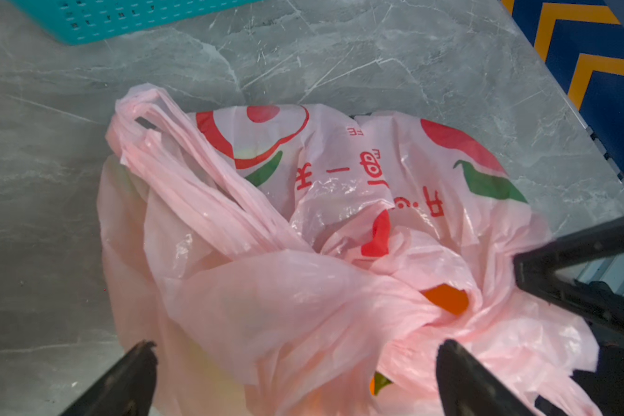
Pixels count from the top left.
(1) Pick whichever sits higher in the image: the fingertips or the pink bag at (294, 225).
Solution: the pink bag at (294, 225)
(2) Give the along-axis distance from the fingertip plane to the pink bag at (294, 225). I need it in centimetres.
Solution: about 5.5 centimetres
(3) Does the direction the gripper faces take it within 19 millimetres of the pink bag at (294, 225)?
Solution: yes
